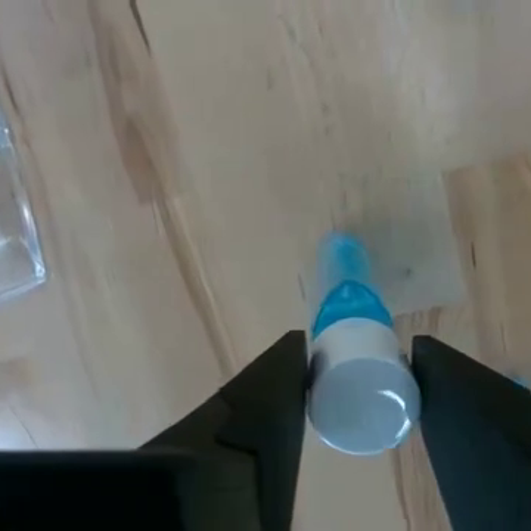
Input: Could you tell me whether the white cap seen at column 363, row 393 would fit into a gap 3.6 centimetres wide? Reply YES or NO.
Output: YES
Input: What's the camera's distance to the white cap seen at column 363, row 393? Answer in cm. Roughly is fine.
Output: 9 centimetres
